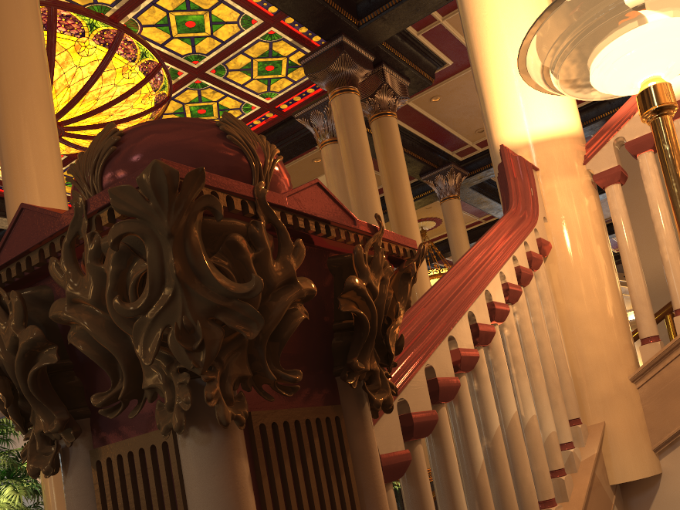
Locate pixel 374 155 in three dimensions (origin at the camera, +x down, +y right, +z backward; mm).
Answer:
(-1564, 551, -11198)

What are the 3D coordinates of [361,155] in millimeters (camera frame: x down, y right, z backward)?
(-1113, 243, -7997)

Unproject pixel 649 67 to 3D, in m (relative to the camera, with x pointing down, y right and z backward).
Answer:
(-0.43, 0.71, -1.58)

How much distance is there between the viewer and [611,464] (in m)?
2.07

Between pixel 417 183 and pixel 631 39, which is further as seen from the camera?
pixel 417 183

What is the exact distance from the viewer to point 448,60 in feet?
31.3

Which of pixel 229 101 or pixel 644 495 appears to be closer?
pixel 644 495

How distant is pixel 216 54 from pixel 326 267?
8206mm

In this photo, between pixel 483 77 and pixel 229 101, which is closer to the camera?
pixel 483 77

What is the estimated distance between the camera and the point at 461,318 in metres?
1.54

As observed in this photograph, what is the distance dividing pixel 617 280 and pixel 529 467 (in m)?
0.96

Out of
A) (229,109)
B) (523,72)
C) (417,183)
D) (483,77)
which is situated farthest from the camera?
(417,183)

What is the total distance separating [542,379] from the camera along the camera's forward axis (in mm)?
1904

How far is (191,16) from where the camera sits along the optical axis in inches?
314

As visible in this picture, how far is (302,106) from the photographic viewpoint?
995cm

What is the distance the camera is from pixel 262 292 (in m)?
0.75

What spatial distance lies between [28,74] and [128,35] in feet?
11.2

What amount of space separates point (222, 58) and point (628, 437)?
7528mm

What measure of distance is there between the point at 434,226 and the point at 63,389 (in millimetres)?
15341

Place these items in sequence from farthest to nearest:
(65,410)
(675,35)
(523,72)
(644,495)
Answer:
(644,495) > (523,72) > (675,35) > (65,410)

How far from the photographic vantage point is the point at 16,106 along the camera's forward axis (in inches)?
182

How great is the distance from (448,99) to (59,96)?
5.32m

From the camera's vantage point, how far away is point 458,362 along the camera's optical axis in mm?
1475
